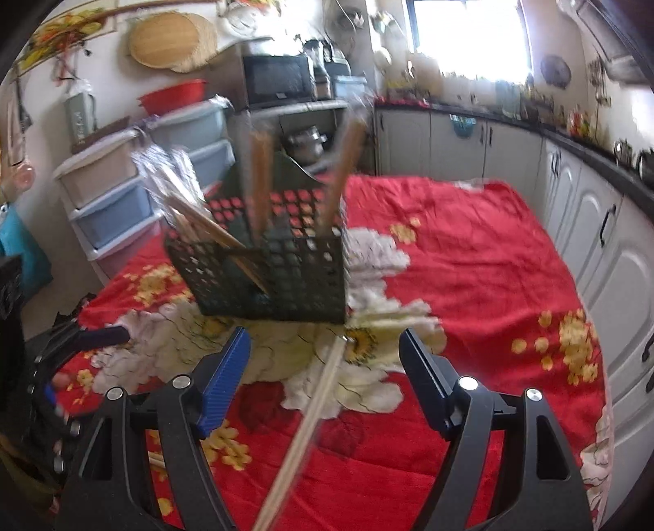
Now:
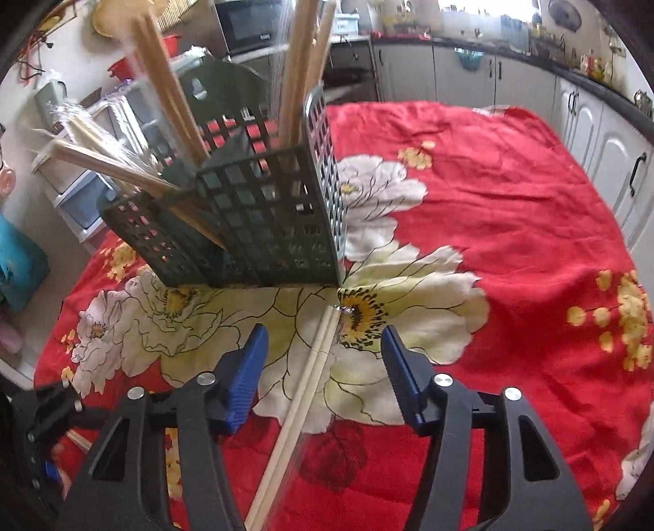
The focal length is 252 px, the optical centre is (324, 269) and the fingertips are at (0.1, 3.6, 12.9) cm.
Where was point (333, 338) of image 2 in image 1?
[341, 358]
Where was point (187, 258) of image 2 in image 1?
[232, 295]
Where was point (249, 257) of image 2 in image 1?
[284, 300]
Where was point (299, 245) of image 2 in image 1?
[321, 294]
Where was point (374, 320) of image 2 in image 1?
[368, 346]
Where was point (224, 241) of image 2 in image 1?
[266, 286]
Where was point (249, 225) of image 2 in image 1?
[291, 278]
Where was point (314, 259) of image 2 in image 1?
[330, 304]
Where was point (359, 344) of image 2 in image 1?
[357, 361]
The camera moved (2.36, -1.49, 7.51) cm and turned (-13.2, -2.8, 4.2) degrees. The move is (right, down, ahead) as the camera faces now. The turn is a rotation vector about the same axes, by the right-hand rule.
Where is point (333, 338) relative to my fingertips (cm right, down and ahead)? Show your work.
Same point in image 1: (341, 358)
Lens distortion: too large to triangulate
Depth by eye ~ 14.6 cm
Right of the camera ~ 0.6 cm
Down from the camera ~ 4.2 cm
From the fingertips = (right, down, depth) - fingertips = (0.6, 4.2, 14.6) - (0.1, 3.6, 12.9) = (0.5, 0.6, 1.7) cm
Between the fingers? maybe
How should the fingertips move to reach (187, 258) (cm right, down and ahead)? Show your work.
Same point in image 1: (232, 295)
Lens distortion: too large to triangulate
Depth by eye ~ 17.0 cm
Right of the camera ~ -10.4 cm
Down from the camera ~ -0.8 cm
From the fingertips = (right, down, depth) - fingertips = (-10.4, -0.8, 17.0) - (0.1, 3.6, 12.9) = (-10.5, -4.4, 4.1) cm
Between the fingers? no
